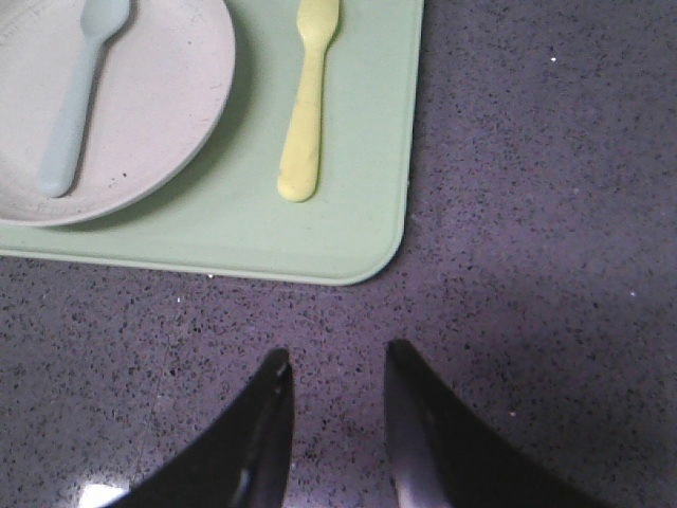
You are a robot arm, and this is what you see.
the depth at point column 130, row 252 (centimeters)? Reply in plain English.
From where the picture was taken, point column 130, row 252 is about 28.9 centimeters away.
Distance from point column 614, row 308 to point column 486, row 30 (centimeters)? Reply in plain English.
Point column 486, row 30 and point column 614, row 308 are 18.1 centimeters apart.
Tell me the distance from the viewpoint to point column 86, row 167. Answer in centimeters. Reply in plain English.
The distance between the lens and point column 86, row 167 is 30.8 centimeters.
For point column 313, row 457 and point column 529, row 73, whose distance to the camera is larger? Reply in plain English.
From the camera's viewpoint, the farther of point column 313, row 457 and point column 529, row 73 is point column 529, row 73.
